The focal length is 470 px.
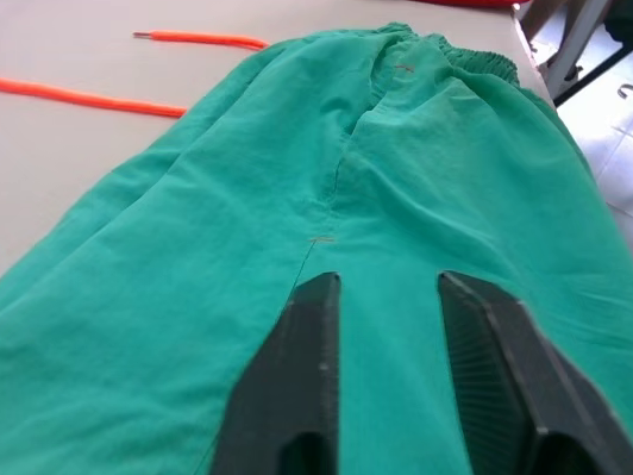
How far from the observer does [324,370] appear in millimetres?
63

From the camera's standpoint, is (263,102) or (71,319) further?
(263,102)

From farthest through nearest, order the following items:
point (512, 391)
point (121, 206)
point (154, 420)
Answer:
point (121, 206) > point (154, 420) > point (512, 391)

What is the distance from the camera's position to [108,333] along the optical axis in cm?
16.2

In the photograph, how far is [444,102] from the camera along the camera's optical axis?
0.279 metres

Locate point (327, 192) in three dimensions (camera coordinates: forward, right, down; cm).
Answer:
(22.7, 0.6, -2.2)

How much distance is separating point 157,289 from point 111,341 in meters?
0.025

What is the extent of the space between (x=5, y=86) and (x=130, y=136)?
0.088 m

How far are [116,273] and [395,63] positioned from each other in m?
0.220

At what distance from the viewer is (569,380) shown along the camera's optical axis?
0.198 ft

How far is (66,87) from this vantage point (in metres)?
0.284

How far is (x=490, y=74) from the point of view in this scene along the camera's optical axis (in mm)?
297

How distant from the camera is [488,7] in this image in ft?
1.487

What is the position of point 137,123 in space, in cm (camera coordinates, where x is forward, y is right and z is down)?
(26.7, -10.0, -6.4)

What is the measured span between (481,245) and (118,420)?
0.157 m

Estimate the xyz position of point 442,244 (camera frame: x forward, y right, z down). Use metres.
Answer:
(0.209, 0.057, 0.003)

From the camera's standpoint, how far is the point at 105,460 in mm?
135

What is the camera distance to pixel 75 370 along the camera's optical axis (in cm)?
15.3

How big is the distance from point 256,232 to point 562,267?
0.140 m

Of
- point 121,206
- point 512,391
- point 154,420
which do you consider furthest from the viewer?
point 121,206

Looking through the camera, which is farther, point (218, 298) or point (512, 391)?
point (218, 298)
